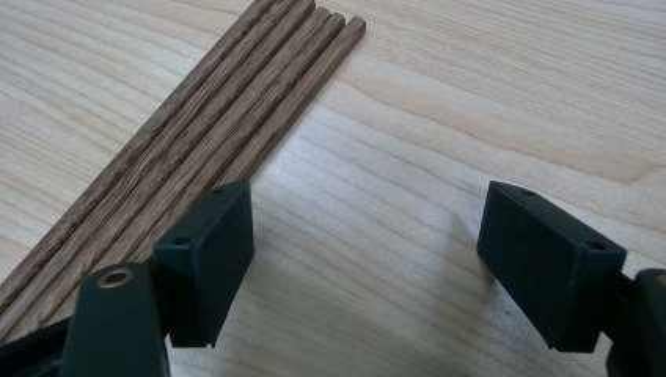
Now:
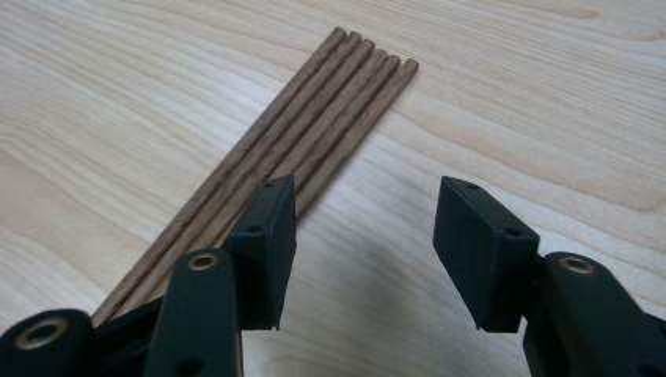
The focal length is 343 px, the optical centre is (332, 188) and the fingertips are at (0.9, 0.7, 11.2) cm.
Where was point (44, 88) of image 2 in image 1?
out of view
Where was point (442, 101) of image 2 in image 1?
[394, 65]
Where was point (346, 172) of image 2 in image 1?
[279, 152]
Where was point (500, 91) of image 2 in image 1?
[461, 52]
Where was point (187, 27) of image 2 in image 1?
out of view
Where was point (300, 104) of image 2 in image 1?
[224, 73]
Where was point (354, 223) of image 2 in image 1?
[286, 213]
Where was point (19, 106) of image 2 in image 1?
out of view
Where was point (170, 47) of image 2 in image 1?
[73, 14]
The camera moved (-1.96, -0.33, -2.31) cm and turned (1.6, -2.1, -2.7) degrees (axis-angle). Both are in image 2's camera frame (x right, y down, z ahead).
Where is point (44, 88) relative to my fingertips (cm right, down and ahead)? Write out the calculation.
In image 1: out of view, so can't triangulate
Estimated depth: about 16.7 cm
Right of the camera: about -14.2 cm
Down from the camera: about -4.9 cm
Offset = (right, down, depth) - fingertips = (-14.2, -4.9, 16.7) - (0.9, 0.7, 11.2) = (-15.1, -5.6, 5.5) cm
Between the fingers? no
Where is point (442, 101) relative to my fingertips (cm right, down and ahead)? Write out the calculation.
In image 1: (394, 65)
Lens distortion: small
Without the rotation = (394, 65) rotated by (-1.6, 2.1, 2.7) degrees = (412, 78)
Disparity in x = 412 - 442 = -30 px
Pixels from centre = 412 - 332 = 80 px
Depth = (focal length * move right - pixels from centre * move ahead) / disparity = (343 * (-1.96) - 80 * (-2.31)) / (-30) = (-672.28 - (-184.8)) / (-30) = -487.48 / (-30) = 16.2 cm
Right of the camera = (x - centre x) * depth / focal length = (442 - 332) * 16.2 / 343 = 5.2 cm
Down from the camera = (y - centre y) * depth / focal length = (101 - 188) * 16.2 / 343 = -4.1 cm
Offset = (right, down, depth) - fingertips = (5.2, -4.1, 16.2) - (0.9, 0.7, 11.2) = (4.3, -4.8, 5.0) cm
Between the fingers? no
